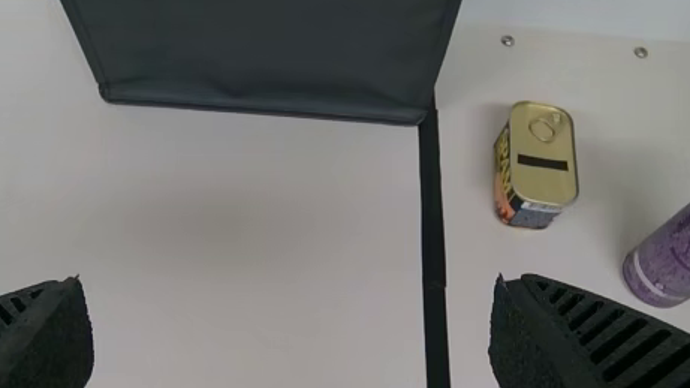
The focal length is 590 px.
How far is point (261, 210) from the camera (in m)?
0.494
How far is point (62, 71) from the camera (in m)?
0.542
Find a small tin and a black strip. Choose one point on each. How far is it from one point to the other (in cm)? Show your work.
Small tin: pixel (536, 170), depth ≈ 47.8 cm
Black strip: pixel (430, 173), depth ≈ 52.3 cm
Gap across the image ≈ 7.9 cm
Depth gap = 52.3 − 47.8 = 4.5 cm
Distance = √(gap across the image² + depth gap²) = √(7.9² + 4.5²) = 9.1 cm
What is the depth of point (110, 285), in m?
0.456
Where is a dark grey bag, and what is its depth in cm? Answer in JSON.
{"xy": [277, 5], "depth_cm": 43.3}
